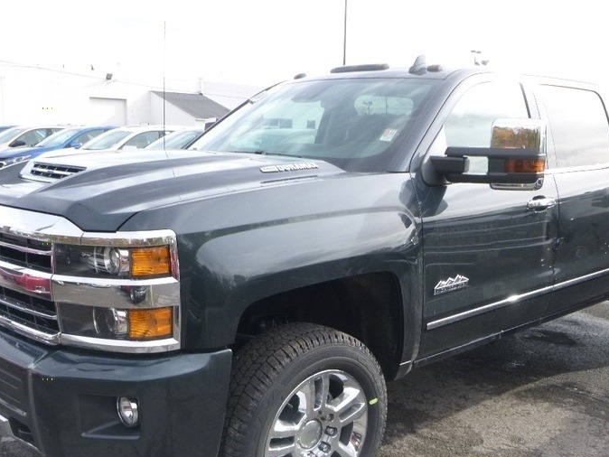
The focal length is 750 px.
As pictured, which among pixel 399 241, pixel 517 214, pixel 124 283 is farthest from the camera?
pixel 517 214

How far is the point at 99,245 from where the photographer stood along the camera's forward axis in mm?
2467

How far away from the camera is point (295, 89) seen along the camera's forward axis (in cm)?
438

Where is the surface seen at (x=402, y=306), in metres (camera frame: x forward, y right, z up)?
(3.22, 0.42, -0.34)

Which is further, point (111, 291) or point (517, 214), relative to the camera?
point (517, 214)

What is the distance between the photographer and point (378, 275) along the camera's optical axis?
320cm

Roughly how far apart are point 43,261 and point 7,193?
485mm

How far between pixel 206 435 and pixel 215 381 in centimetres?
20

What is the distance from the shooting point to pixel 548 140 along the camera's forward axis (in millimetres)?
4206

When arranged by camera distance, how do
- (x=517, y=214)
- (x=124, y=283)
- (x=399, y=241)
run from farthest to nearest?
(x=517, y=214)
(x=399, y=241)
(x=124, y=283)

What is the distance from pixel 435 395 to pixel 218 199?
2452 millimetres

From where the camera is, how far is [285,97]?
4.35m

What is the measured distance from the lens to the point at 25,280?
2.66 m

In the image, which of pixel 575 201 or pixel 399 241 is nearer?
pixel 399 241

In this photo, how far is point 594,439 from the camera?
12.9 ft

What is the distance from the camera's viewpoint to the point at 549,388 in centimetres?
470

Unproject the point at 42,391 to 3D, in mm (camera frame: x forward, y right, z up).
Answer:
(2506, -875, -546)

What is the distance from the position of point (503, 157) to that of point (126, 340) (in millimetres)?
1681

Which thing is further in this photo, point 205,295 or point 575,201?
point 575,201

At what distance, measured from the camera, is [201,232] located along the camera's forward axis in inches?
101

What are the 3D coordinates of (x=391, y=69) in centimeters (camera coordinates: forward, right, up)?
(412, 47, 86)

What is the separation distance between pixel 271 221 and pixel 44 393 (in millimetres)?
974

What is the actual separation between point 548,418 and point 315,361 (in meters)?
2.00
